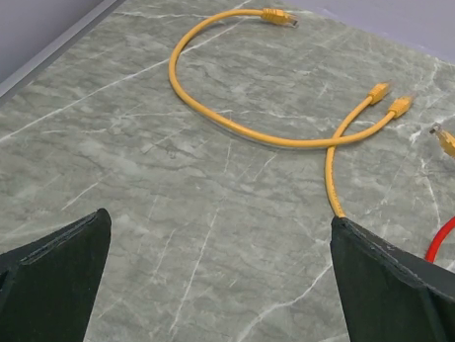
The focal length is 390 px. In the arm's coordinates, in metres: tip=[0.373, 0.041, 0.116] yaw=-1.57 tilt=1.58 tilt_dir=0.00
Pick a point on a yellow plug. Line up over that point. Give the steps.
Yellow plug: pixel (276, 16)
Where the gripper would land: (192, 316)
Gap right in the image ~ 0.061 m
Gap up in the image ~ 0.320 m
Image right, in the arm's axes = (cos(yaw), sin(yaw)) = (cos(-1.57), sin(-1.57)) = (0.001, -1.000)
Image up, in the arm's axes = (-sin(yaw), cos(yaw)) = (1.000, 0.001)
Move = gap right * image right + gap up * image up = 0.061 * (0.001, -1.000) + 0.320 * (1.000, 0.001) = (0.320, -0.061) m
Target = tip + move = (0.373, 0.041) + (0.320, -0.061) = (0.693, -0.020) m
Distance to move = sqrt(0.320**2 + (-0.061)**2) = 0.326 m
Lined up to begin with (within 0.02 m)? 0.326 >= 0.02, so no
